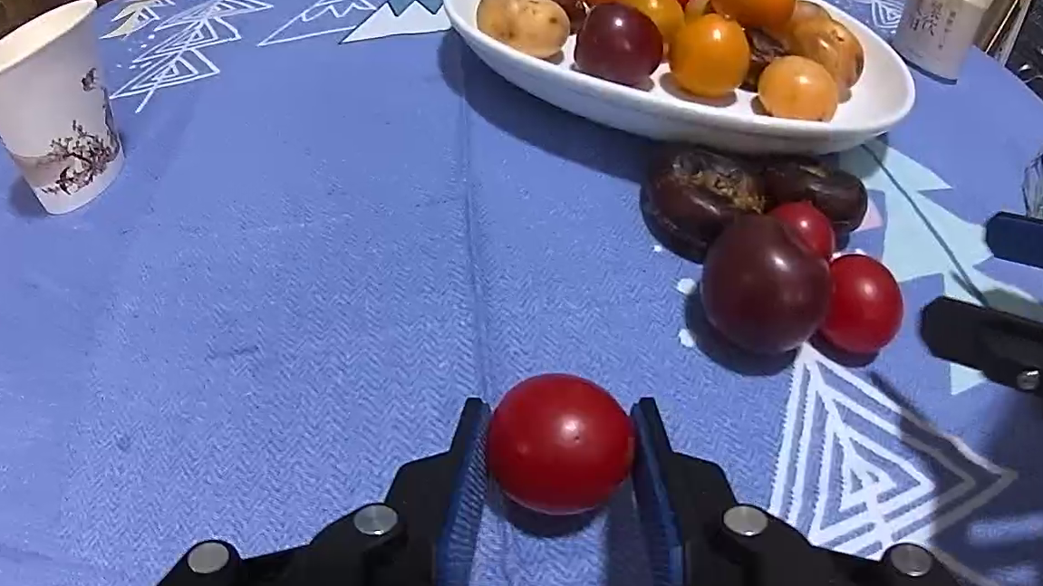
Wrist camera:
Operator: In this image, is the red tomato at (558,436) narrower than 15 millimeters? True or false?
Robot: False.
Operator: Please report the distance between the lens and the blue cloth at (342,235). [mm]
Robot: About 182 millimeters.
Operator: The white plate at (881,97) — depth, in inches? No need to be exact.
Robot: About 10 inches.
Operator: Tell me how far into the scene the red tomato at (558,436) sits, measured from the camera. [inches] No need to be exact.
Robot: About 4 inches.
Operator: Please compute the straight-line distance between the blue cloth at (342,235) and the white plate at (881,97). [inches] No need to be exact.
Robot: About 11 inches.
